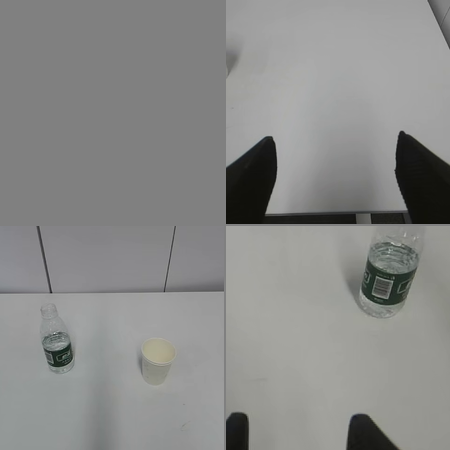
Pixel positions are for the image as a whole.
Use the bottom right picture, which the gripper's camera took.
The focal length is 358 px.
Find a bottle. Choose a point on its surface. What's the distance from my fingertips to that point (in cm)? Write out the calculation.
Where the fingertips would meet: pixel (302, 441), depth ~ 12.0 cm
Bottle: pixel (391, 260), depth ~ 38.6 cm
Forward = object depth - fingertip depth = 38.6 - 12.0 = 26.6 cm
Right of the fingertips ~ 10.1 cm
Down from the fingertips ~ -11.6 cm
Total distance = sqrt(forward**2 + right**2 + down**2) = sqrt(26.6**2 + 10.1**2 + (-11.6)**2) = 30.7 cm
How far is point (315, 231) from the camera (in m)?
0.58
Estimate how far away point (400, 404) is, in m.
0.37
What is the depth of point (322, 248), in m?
0.55
